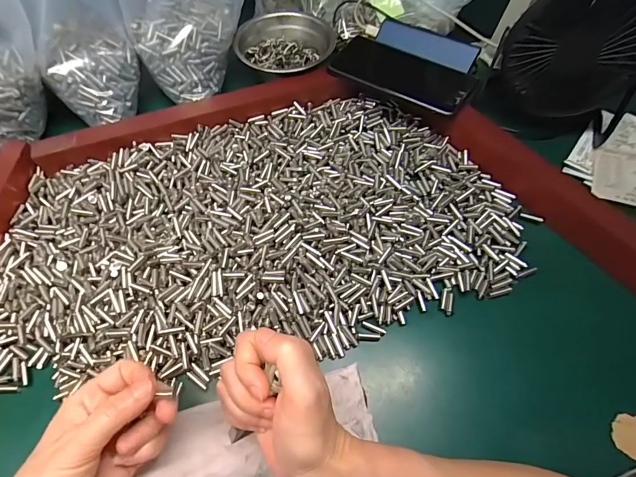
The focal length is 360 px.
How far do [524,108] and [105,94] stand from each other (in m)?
0.473

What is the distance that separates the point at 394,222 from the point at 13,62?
1.463 ft

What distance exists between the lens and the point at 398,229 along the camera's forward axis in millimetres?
370

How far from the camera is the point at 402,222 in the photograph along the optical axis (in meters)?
0.364

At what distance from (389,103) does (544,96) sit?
6.38 inches

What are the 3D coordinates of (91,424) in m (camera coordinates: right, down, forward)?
(-0.130, 0.107, 0.190)

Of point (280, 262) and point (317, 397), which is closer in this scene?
point (317, 397)

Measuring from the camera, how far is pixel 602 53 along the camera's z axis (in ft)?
1.253

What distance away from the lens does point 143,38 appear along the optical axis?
403 mm

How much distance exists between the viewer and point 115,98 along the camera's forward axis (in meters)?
0.407

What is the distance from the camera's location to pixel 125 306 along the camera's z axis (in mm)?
292

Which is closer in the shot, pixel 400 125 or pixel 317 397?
pixel 317 397

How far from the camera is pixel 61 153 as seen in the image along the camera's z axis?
37.4cm

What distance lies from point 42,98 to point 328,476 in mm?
481

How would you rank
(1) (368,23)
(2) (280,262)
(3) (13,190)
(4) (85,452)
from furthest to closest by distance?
(1) (368,23) → (3) (13,190) → (2) (280,262) → (4) (85,452)

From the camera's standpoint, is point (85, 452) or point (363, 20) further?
point (363, 20)

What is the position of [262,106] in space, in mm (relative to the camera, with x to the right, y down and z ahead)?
(-69, -158, 436)

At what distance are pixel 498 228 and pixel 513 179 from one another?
63mm

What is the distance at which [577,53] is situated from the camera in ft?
1.283

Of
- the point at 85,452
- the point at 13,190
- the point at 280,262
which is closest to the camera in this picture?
the point at 85,452

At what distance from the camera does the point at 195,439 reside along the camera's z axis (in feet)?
0.860

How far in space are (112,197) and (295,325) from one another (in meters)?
0.237

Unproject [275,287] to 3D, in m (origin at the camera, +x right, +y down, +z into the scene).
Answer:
(-0.038, 0.044, 0.312)
